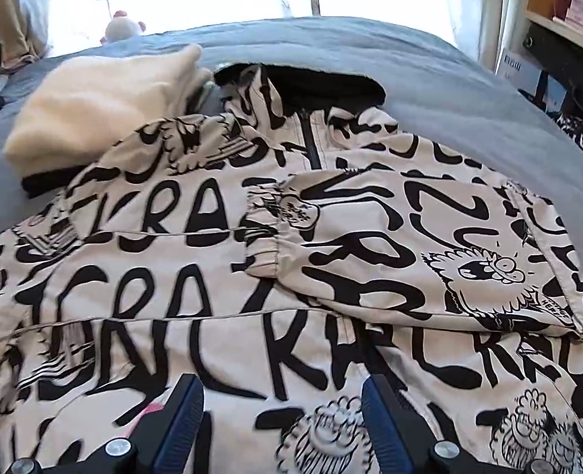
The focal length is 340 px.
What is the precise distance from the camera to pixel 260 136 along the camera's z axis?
1.497 ft

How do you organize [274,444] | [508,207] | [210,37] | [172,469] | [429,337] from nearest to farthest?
[172,469]
[274,444]
[429,337]
[508,207]
[210,37]

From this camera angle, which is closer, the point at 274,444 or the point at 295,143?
the point at 274,444

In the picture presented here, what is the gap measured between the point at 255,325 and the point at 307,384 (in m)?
0.07

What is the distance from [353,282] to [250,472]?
0.590 feet

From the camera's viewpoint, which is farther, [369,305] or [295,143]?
[295,143]

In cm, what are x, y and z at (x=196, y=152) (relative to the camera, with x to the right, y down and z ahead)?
(-12.2, -11.4, 43.0)

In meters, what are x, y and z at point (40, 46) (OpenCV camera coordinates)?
(-0.971, -0.830, 0.943)

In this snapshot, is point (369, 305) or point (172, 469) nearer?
point (172, 469)

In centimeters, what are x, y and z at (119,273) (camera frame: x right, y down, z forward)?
(-16.8, 3.1, 30.5)

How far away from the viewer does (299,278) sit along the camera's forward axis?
11.96 inches

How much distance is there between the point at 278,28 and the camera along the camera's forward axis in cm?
92.9

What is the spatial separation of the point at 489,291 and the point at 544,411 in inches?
5.11

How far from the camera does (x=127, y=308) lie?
27.8cm

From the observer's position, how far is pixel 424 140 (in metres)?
0.49

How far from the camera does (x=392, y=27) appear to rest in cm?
96.3

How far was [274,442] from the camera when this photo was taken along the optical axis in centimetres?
19.0

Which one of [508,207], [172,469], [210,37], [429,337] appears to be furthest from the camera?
[210,37]

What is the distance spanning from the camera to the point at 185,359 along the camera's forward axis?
9.71 inches

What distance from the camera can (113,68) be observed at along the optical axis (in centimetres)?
51.1

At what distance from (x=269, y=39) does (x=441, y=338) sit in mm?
896

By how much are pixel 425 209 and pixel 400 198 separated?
32 millimetres

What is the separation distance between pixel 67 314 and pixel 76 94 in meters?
0.39
